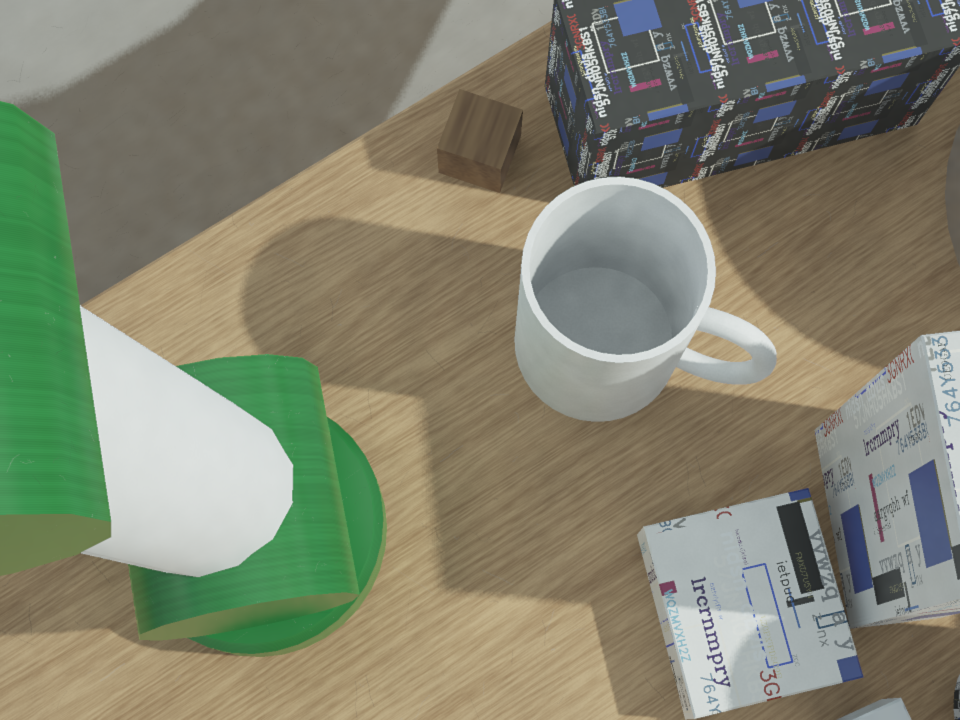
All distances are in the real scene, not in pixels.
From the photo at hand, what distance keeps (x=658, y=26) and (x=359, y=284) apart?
0.182 metres

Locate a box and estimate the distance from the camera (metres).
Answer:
(748, 604), 0.634 metres

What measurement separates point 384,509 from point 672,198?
0.189m

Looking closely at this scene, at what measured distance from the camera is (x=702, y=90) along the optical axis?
62.2cm

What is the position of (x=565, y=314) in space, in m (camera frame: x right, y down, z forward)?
(0.040, -0.021, 0.690)

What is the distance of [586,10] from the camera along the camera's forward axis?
63.1cm

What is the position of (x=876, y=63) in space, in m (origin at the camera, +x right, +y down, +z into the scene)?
(0.166, -0.124, 0.626)

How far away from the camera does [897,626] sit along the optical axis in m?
0.660

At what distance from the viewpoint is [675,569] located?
63.7 centimetres

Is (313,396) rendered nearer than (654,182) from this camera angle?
Yes

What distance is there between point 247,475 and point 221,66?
84.3 cm

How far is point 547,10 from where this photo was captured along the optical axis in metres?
1.579

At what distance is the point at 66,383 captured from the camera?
31.6 cm

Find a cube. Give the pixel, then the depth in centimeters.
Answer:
(479, 140), 68.2 centimeters

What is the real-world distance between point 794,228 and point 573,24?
0.155 metres

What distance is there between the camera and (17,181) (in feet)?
1.047

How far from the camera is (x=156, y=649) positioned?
0.657 metres

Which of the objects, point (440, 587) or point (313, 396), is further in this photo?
point (440, 587)

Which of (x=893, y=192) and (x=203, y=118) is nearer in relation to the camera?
(x=893, y=192)
